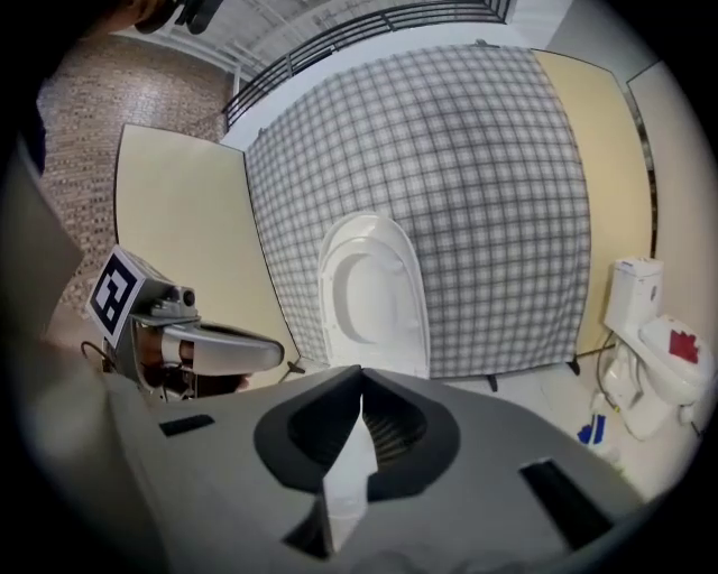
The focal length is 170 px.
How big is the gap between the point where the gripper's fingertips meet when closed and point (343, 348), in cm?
55.4

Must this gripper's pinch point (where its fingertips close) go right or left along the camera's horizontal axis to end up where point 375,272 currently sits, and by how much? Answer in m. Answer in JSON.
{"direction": "right", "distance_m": 0.060}

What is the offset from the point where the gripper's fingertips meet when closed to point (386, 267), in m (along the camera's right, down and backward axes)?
(0.086, -0.103, -0.389)

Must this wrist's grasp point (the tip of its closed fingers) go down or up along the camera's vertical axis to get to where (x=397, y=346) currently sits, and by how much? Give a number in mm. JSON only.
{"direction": "down", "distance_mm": 158}

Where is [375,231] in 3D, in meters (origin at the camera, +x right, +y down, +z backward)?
(0.048, -0.165, -0.514)

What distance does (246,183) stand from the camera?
1.01 meters

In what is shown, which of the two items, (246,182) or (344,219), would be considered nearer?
(344,219)

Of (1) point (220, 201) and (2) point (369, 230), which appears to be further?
(1) point (220, 201)

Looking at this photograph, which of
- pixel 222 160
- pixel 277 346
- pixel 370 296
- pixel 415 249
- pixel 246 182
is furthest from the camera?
pixel 246 182

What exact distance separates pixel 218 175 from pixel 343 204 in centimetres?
92.0

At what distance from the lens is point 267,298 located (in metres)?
1.17

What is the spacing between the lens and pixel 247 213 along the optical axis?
103.5cm

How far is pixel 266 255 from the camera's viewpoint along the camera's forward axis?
3.799ft

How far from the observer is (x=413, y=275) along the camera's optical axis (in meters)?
0.48

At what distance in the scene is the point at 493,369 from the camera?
2.406ft

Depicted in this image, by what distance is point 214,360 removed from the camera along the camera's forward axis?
0.10 meters

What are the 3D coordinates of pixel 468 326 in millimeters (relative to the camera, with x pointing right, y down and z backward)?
(519, 205, -715)

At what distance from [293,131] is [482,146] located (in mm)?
952

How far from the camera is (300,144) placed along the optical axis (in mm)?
731

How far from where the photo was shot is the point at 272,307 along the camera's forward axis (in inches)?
47.16

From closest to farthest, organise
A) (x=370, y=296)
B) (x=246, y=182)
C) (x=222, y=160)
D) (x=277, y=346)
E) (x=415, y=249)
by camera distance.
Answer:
(x=277, y=346), (x=370, y=296), (x=415, y=249), (x=222, y=160), (x=246, y=182)

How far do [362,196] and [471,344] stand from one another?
0.88 metres

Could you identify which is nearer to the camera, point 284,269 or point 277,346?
point 277,346

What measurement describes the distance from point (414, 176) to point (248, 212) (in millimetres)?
1125

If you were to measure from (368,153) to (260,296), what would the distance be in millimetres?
1113

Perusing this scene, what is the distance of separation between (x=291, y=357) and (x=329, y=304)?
98.4 centimetres

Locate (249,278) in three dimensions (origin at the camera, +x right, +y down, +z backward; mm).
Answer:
(-757, -37, -1040)
